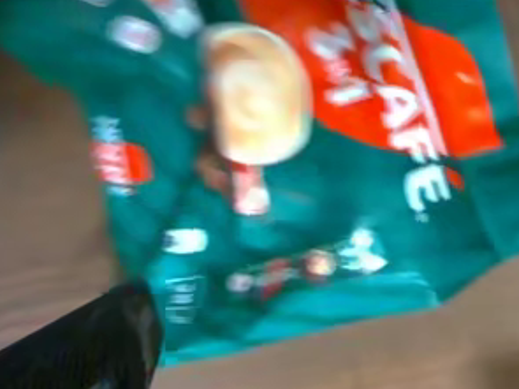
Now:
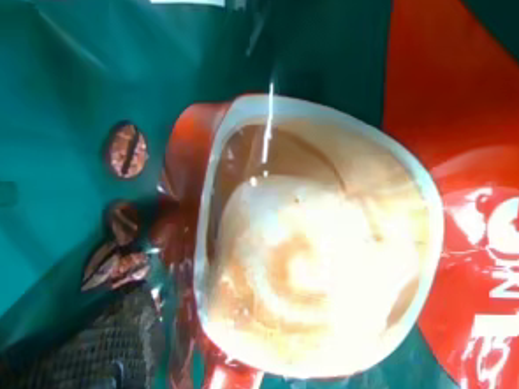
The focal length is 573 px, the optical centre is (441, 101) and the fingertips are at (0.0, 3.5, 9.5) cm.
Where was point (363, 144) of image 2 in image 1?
[248, 35]
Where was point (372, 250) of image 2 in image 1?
[271, 81]
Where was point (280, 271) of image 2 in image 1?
[243, 108]
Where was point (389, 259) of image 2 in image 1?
[278, 82]
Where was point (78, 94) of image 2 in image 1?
[167, 97]
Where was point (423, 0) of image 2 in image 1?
out of view
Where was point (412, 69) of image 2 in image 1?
out of view
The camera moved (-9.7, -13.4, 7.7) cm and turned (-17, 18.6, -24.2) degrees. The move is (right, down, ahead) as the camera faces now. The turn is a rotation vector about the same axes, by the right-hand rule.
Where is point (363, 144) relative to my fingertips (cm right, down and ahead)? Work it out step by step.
Same point in image 1: (248, 35)
Lens distortion: small
Without the rotation = (248, 35) rotated by (17, -18.6, 24.2) degrees = (76, -324)
Shift in y = -324 − 144 = -468 px
Pixels from centre = -324 − 101 = -425 px
Depth = (focal length × move down − pixels from centre × move ahead) ÷ shift = (573 × (-13.4) − (-425) × 7.7) ÷ (-468) = (-7678.2 − (-3272.5)) ÷ (-468) = -4405.7 ÷ (-468) = 9.4 cm
Right of the camera = (x − centre x) × depth ÷ focal length = (363 − 441) × 9.4 ÷ 573 = -1.3 cm
Down from the camera = (y − centre y) × depth ÷ focal length = (144 − 101) × 9.4 ÷ 573 = 0.7 cm
Offset = (right, down, depth) − fingertips = (-1.3, 0.7, 9.4) − (0.0, 3.5, 9.5) = (-1.3, -2.8, -0.1) cm
If I closed now, would that point be between the fingertips? no
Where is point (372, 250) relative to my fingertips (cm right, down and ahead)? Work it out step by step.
Same point in image 1: (271, 81)
Lens distortion: small
Without the rotation = (271, 81) rotated by (17, -18.6, 24.2) degrees = (90, -247)
Shift in y = -247 − 250 = -497 px
Pixels from centre = -247 − 101 = -348 px
Depth = (focal length × move down − pixels from centre × move ahead) ÷ shift = (573 × (-13.4) − (-348) × 7.7) ÷ (-497) = (-7678.2 − (-2679.6)) ÷ (-497) = -4998.6 ÷ (-497) = 10.1 cm
Right of the camera = (x − centre x) × depth ÷ focal length = (372 − 441) × 10.1 ÷ 573 = -1.2 cm
Down from the camera = (y − centre y) × depth ÷ focal length = (250 − 101) × 10.1 ÷ 573 = 2.6 cm
Offset = (right, down, depth) − fingertips = (-1.2, 2.6, 10.1) − (0.0, 3.5, 9.5) = (-1.2, -0.9, 0.6) cm
If I closed now, would that point be between the fingertips? maybe
